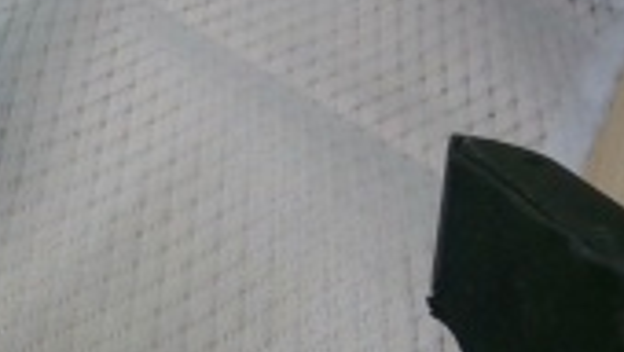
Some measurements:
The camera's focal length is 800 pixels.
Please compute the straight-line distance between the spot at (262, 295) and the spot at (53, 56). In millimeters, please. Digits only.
84
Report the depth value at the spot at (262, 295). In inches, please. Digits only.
7
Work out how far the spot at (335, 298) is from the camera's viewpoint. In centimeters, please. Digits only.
19
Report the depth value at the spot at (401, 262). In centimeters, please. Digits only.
20
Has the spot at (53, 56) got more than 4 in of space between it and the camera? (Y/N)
Y
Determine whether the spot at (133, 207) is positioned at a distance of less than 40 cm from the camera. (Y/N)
Y
